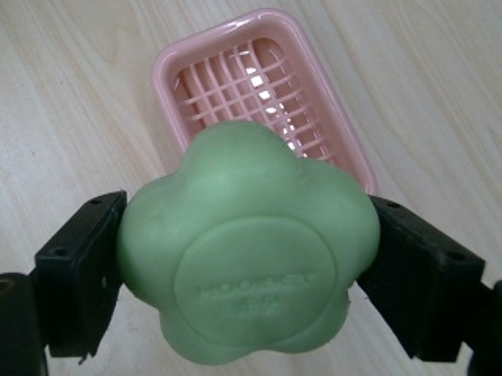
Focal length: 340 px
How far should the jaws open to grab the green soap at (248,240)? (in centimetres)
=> 5.6
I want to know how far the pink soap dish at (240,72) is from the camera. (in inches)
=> 7.5
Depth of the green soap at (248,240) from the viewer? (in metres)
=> 0.067
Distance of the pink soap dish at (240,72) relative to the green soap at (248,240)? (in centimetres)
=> 14.5
